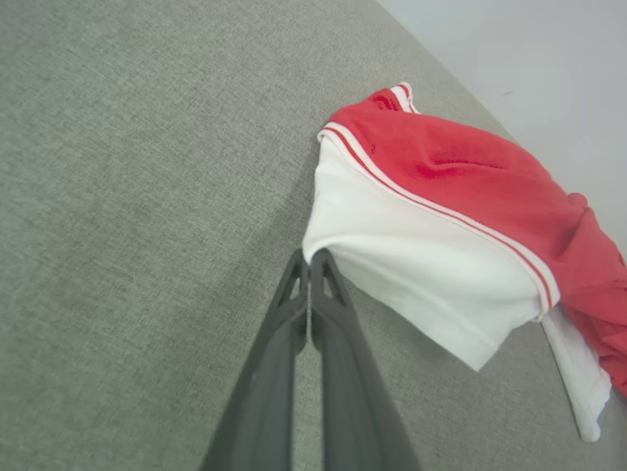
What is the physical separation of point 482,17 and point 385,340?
1.814 ft

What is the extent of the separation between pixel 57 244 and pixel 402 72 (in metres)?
0.28

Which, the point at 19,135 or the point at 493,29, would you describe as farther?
the point at 493,29

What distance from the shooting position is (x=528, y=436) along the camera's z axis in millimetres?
195

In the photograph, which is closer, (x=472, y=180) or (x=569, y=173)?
(x=472, y=180)

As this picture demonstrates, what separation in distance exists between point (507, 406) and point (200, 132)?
0.786ft

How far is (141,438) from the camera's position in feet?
0.34

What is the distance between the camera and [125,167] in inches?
5.03

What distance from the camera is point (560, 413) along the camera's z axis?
0.717 ft

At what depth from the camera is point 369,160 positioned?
192 mm

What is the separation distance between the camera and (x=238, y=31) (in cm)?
18.4

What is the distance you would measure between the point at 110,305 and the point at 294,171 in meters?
0.10

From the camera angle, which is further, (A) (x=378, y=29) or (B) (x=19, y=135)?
(A) (x=378, y=29)

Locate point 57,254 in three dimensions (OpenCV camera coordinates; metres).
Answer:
(-0.092, 0.007, 0.109)

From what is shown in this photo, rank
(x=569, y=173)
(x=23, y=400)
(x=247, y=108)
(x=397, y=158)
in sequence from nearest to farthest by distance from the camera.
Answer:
(x=23, y=400) < (x=247, y=108) < (x=397, y=158) < (x=569, y=173)

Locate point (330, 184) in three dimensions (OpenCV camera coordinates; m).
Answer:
(0.009, -0.026, 0.167)

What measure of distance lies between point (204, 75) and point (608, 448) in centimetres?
39.8

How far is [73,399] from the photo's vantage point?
0.10 m

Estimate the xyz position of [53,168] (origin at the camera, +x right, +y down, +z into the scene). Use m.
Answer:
(-0.098, -0.026, 0.115)

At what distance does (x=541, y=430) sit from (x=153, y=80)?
0.31 metres

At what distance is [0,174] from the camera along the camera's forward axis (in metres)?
0.11

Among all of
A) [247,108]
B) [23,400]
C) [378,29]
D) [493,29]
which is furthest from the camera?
[493,29]

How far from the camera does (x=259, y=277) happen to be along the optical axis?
0.14 metres
